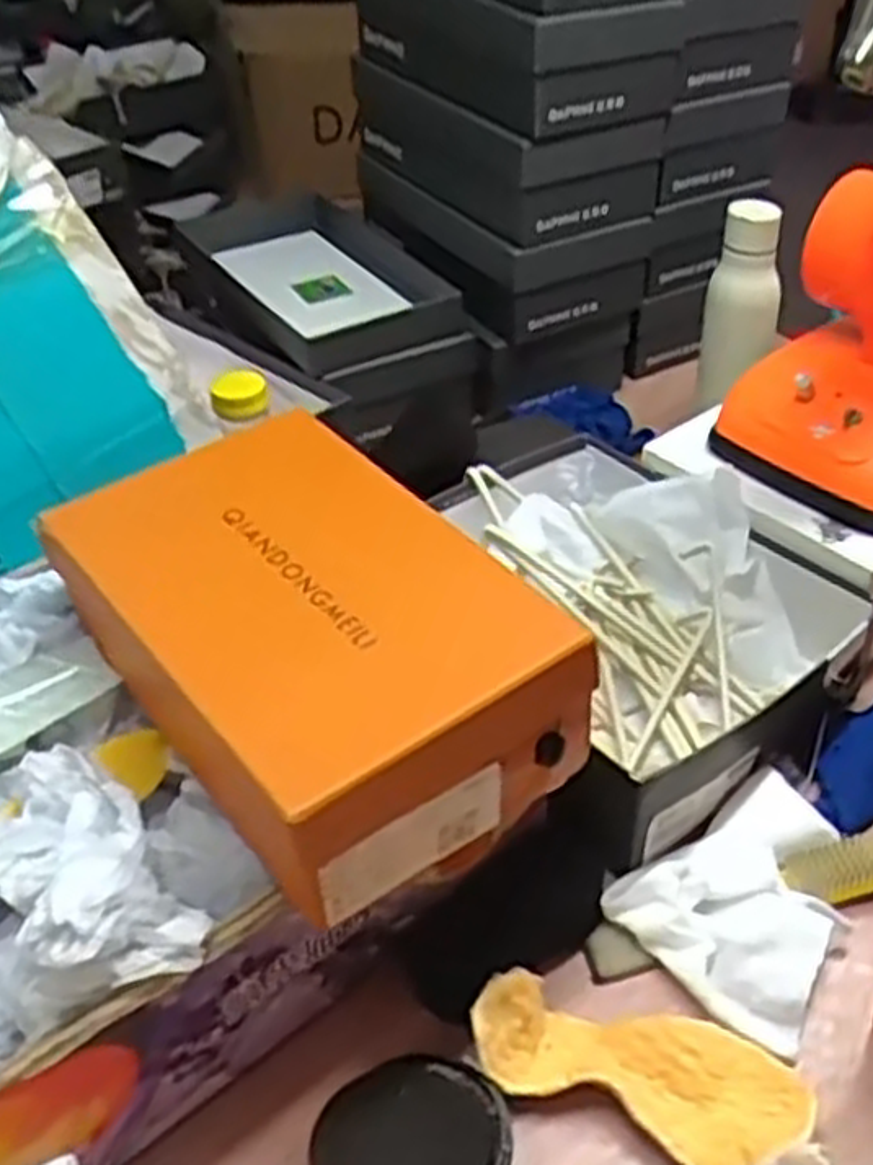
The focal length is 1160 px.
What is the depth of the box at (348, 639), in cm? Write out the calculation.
Edges: (170, 460), (475, 859)
Real span ≈ 27.4 cm
Apparent span = √((475 - 170)² + (859 - 460)²) = 502 px
Depth = focal length × real span / apparent span = 1160 × 27.4 / 502 = 63.3 cm
